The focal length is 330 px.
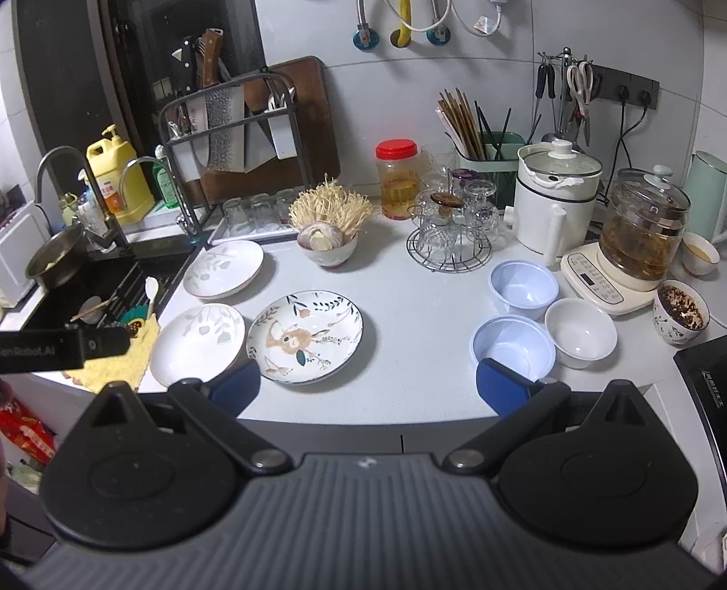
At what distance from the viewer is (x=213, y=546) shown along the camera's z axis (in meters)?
0.032

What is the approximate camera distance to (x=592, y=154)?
71.2 cm

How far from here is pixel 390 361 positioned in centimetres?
47.2

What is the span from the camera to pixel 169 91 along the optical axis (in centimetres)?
79.3

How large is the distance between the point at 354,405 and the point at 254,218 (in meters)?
0.544

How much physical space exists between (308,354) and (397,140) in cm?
51.1

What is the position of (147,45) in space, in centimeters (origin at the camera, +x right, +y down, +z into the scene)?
(-68.5, -72.5, 67.9)

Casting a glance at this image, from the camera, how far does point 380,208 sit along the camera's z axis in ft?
2.689

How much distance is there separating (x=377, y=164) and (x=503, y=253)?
33.4cm

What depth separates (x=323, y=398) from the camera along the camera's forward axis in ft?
1.422

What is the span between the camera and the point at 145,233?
3.021 ft

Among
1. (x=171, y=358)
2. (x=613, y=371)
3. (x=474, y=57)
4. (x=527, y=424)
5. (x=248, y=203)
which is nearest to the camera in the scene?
(x=527, y=424)

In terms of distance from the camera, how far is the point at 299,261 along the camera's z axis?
0.686 m

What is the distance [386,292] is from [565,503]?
54.7cm

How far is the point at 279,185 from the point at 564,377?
2.280 ft

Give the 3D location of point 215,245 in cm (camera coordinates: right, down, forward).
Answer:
(-37.2, -7.9, 76.0)

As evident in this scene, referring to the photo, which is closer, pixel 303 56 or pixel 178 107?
pixel 178 107

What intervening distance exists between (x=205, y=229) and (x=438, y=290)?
0.675 m

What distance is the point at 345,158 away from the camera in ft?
2.573

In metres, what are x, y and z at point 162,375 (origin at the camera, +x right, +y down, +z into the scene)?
(-0.337, 0.160, 0.460)

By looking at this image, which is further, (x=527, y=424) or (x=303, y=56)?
(x=303, y=56)

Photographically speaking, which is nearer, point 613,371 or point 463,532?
point 463,532

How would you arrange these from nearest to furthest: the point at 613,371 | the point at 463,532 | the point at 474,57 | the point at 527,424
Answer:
the point at 463,532 < the point at 527,424 < the point at 613,371 < the point at 474,57
